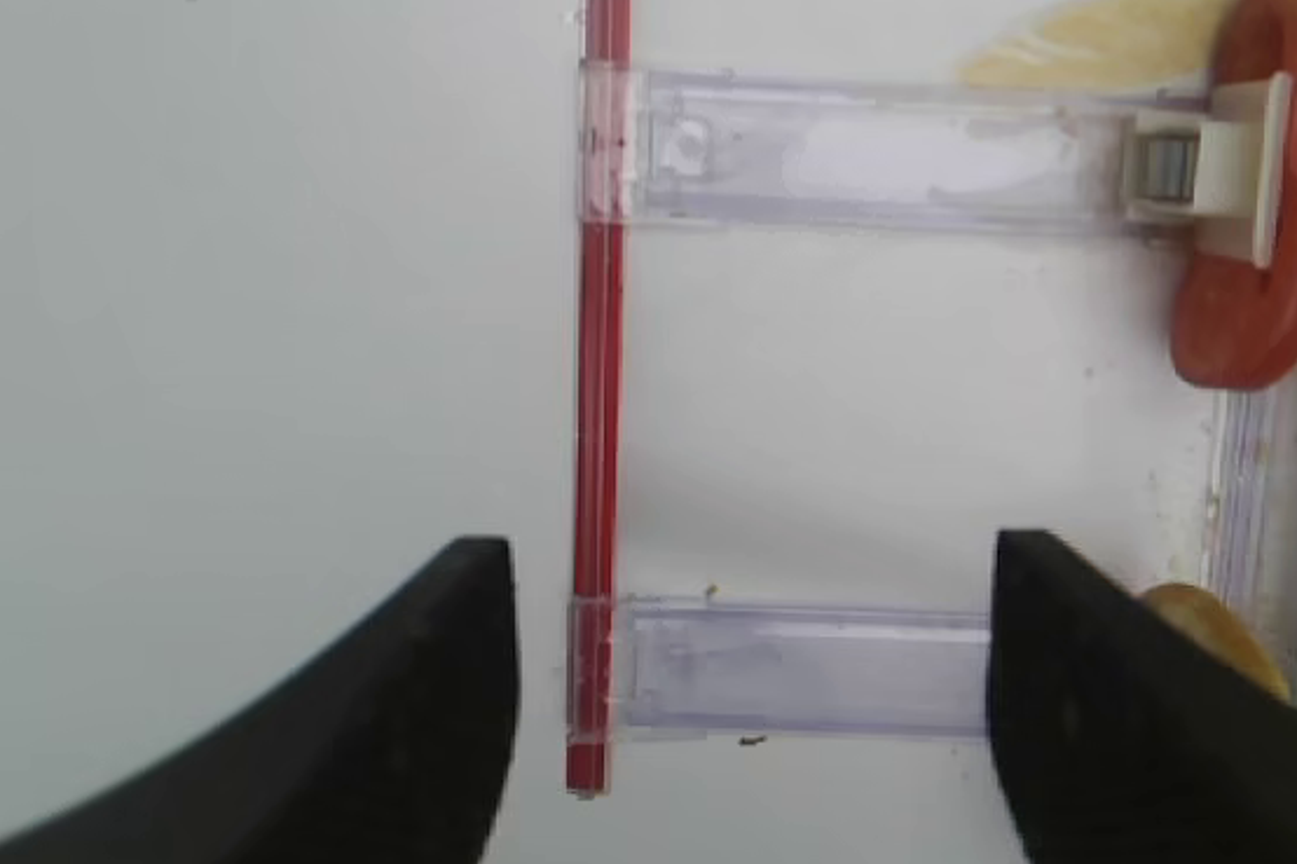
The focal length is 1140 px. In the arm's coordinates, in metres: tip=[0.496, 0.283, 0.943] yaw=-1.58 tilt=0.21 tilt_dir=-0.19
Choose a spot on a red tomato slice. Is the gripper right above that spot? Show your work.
Red tomato slice: pixel (1241, 321)
Spot straight below the gripper: (719, 346)
Offset right in the picture: about 0.112 m
Offset up in the picture: about 0.012 m
Picture right, in the arm's axes = (cos(yaw), sin(yaw)) = (cos(-1.58), sin(-1.58)) = (-0.009, -1.000)
Picture up, in the arm's axes = (-sin(yaw), cos(yaw)) = (1.000, -0.009)
Move = offset right * picture right + offset up * picture up = 0.112 * (-0.009, -1.000) + 0.012 * (1.000, -0.009) = (0.011, -0.112) m
Target = tip + move = (0.496, 0.283) + (0.011, -0.112) = (0.507, 0.171) m
Length of the move = sqrt(0.011^2 + (-0.112)^2) = 0.113 m
Lined up (within 0.02 m)? 0.113 >= 0.02, so no
